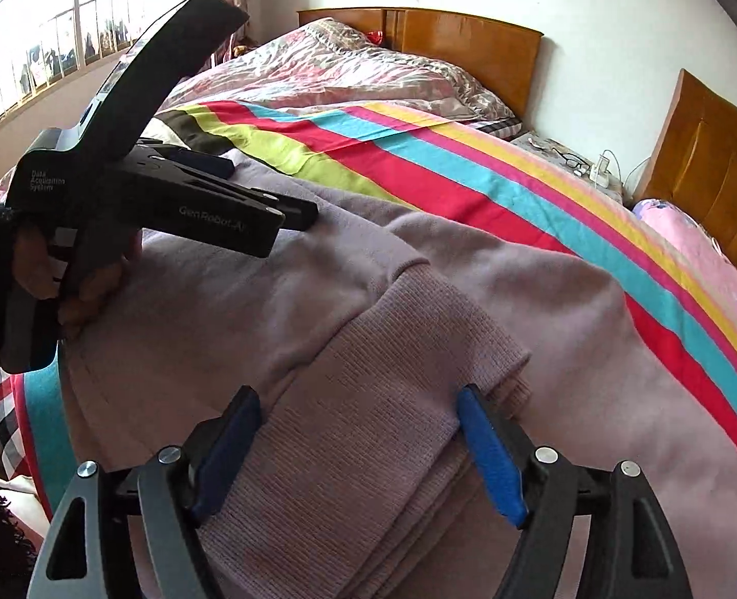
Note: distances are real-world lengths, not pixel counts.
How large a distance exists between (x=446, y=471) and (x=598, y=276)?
0.162 metres

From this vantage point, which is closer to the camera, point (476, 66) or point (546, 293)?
point (546, 293)

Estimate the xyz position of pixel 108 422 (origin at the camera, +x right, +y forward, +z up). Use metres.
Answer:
(-0.113, 0.095, -0.052)

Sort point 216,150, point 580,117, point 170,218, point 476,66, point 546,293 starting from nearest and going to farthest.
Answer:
point 170,218 → point 546,293 → point 216,150 → point 580,117 → point 476,66

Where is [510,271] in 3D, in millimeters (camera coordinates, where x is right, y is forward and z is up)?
(84, 175, 17)

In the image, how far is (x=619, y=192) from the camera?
0.874 metres

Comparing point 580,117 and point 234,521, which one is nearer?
point 234,521

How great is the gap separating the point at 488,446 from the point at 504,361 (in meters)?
0.041

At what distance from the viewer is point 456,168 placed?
0.300 meters

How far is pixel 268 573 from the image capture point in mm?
70

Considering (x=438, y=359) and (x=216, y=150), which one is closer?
(x=438, y=359)

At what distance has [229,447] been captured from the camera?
7.7cm

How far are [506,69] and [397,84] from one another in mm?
590

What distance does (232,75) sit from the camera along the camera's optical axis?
1.149m

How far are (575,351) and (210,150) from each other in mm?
391

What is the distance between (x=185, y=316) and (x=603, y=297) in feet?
0.805

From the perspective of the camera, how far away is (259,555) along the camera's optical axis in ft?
0.243

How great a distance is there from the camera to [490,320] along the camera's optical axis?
0.398 ft

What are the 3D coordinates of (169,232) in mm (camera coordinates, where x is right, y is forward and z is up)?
(-76, 102, 27)

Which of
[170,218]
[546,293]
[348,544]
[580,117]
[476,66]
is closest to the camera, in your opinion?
[348,544]

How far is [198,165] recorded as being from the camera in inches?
7.60

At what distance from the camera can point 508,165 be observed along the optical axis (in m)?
0.324

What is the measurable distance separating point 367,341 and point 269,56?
178.9 centimetres
